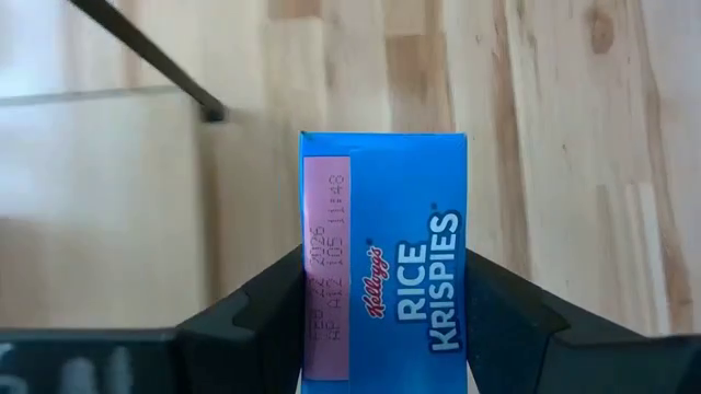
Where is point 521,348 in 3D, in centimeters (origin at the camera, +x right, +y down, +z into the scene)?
(3.2, 2.8, 6.7)

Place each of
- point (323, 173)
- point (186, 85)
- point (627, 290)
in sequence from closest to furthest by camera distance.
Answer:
point (323, 173), point (186, 85), point (627, 290)

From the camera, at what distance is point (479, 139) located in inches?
9.70

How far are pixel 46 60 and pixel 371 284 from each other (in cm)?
30.9

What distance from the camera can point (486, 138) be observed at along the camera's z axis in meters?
0.246

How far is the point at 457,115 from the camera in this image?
248mm

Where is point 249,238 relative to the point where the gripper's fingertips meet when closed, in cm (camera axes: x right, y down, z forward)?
(-8.2, 0.7, 13.6)

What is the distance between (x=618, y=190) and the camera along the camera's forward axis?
0.242m

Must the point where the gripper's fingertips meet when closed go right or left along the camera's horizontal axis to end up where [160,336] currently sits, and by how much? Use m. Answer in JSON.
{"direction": "left", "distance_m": 0.029}

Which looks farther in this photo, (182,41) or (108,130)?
(182,41)

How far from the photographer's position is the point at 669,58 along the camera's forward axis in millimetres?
246

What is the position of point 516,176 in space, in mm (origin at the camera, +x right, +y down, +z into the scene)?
(113, -16, 244)

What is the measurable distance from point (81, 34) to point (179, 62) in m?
0.076

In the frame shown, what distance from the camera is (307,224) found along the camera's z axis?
3.45 inches

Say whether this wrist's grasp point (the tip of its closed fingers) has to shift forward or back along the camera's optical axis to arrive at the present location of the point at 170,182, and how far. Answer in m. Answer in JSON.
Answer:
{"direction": "forward", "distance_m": 0.094}

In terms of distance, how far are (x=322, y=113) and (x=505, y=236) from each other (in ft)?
0.501

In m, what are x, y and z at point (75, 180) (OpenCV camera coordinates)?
(-0.161, -0.012, 0.203)

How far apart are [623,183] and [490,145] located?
3.75 inches

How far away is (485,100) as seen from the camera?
248mm

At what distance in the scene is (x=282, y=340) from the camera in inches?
2.69

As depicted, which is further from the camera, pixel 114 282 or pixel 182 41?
pixel 182 41

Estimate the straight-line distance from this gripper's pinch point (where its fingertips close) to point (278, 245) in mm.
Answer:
149

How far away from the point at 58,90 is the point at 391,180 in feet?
0.942

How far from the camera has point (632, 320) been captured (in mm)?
237

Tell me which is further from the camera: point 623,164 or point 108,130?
point 623,164

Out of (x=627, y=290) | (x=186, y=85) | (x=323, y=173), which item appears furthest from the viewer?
(x=627, y=290)
